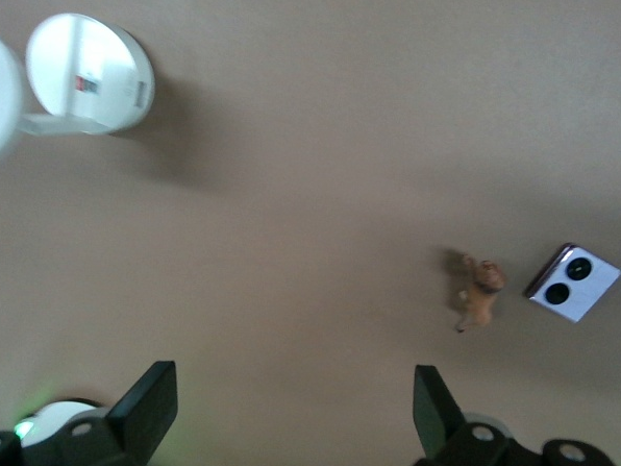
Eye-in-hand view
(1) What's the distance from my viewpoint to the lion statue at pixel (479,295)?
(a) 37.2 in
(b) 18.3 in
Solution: b
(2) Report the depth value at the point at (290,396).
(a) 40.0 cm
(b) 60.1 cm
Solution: b
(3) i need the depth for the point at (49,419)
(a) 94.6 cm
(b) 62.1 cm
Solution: b
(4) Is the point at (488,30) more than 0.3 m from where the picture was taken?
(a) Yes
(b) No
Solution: a
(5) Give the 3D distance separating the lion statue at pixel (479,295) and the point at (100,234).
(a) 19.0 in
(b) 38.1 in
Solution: a
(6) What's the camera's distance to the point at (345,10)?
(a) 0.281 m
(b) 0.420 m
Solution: b
